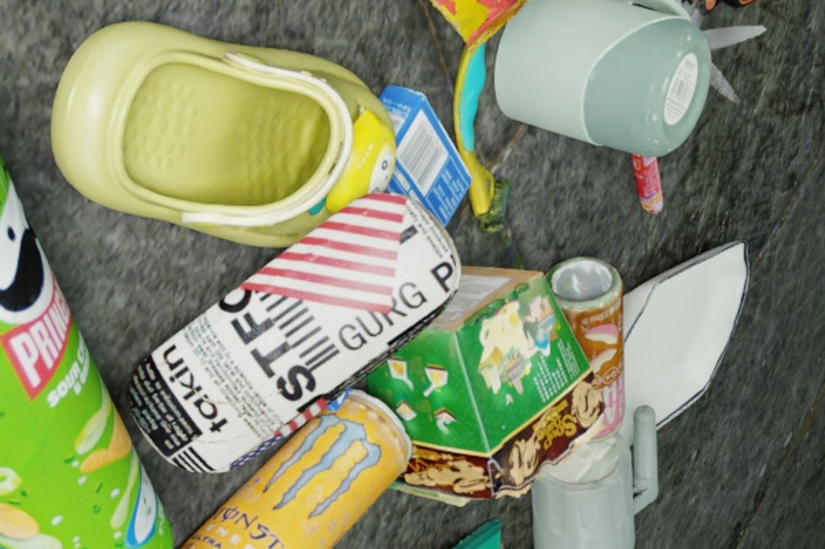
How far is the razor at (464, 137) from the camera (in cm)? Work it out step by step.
Edges: (464, 49), (493, 231)
Actual size across the view ≈ 10.6 cm
Size in the image = √((493 - 464)² + (231 - 49)²) = 184 px
Focal length ≈ 1260 px
Depth = focal length · actual size / size in the image = 1260 · 10.6 / 184 = 72.6 cm
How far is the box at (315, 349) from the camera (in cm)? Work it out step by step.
Edges: (152, 445), (442, 226)
Actual size across the view ≈ 16.6 cm
Size in the image = √((442 - 152)² + (445 - 226)²) = 363 px
Depth = focal length · actual size / size in the image = 1260 · 16.6 / 363 = 57.6 cm
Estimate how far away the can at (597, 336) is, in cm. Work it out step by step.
Edges: (577, 257), (612, 433)
Actual size across the view ≈ 13.3 cm
Size in the image = √((612 - 577)² + (433 - 257)²) = 179 px
Depth = focal length · actual size / size in the image = 1260 · 13.3 / 179 = 93.6 cm
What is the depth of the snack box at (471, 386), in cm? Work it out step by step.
Edges: (484, 267), (484, 498)
Actual size across the view ≈ 13.5 cm
Size in the image = 498 - 267 = 231 px
Depth = focal length · actual size / size in the image = 1260 · 13.5 / 231 = 73.6 cm
